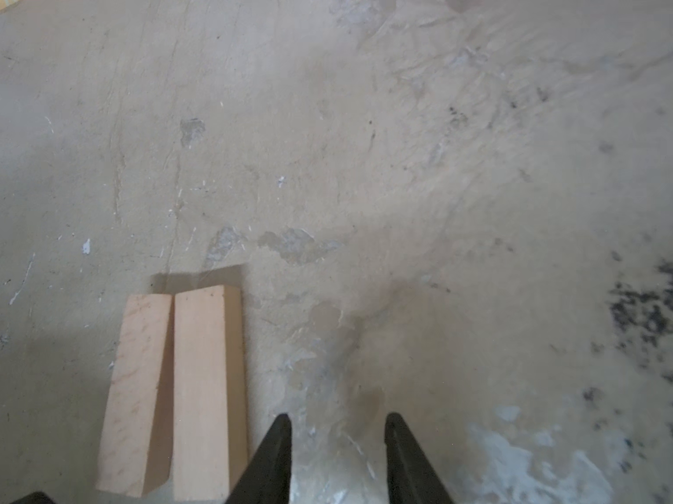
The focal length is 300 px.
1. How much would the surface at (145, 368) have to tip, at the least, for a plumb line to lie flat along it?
roughly 89 degrees
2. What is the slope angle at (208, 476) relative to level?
roughly 1 degree
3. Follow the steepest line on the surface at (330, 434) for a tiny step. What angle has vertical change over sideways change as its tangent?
roughly 0 degrees
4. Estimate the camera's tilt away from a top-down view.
roughly 20 degrees
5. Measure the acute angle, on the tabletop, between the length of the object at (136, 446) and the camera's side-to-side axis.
roughly 90 degrees
